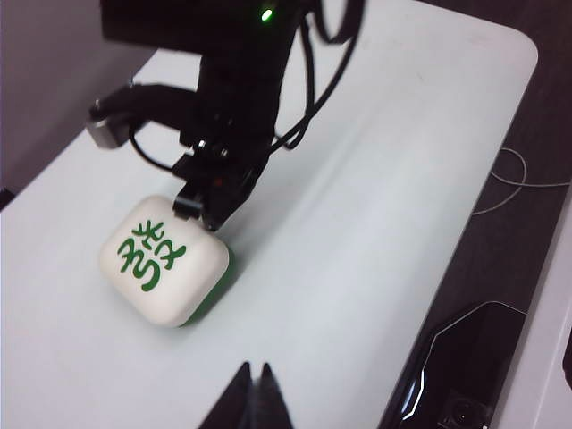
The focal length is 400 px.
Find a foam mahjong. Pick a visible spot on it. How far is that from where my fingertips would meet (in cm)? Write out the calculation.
Where the fingertips would meet: pixel (253, 378), depth ≈ 9.5 cm
Foam mahjong: pixel (160, 259), depth ≈ 33.8 cm
Forward = object depth - fingertip depth = 33.8 - 9.5 = 24.3 cm
Right of the fingertips ≈ -10.1 cm
Down from the fingertips ≈ -0.1 cm
Straight-line distance = √(forward² + right² + down²) = √(24.3² + (-10.1)² + (-0.1)²) = 26.3 cm
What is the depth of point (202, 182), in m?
0.284
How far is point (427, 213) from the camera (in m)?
0.404
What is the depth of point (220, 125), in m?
0.277
